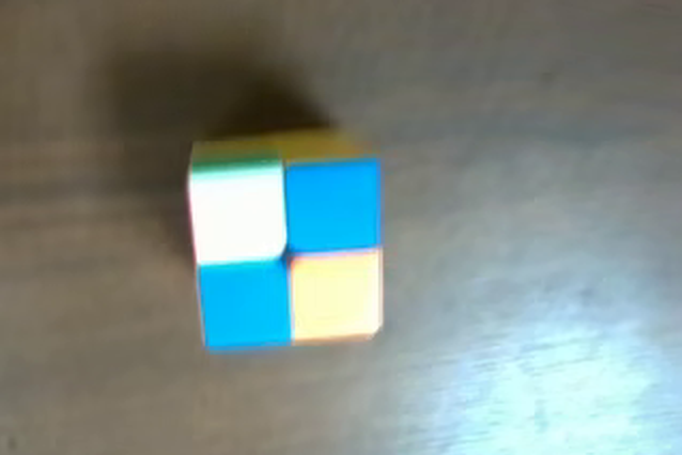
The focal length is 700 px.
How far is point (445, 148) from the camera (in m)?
0.23
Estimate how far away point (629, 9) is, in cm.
21.8
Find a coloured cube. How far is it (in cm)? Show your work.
Location: (283, 186)
Opposite edges: (195, 246), (380, 230)
Span in pixels = sqrt((380 - 195)**2 + (246 - 230)**2) = 186 px
Actual span ~ 4.9 cm
Distance from the camera = focal length * actual span / span in pixels = 700 * 4.9 / 186 = 18.4 cm
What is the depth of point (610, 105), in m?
0.23
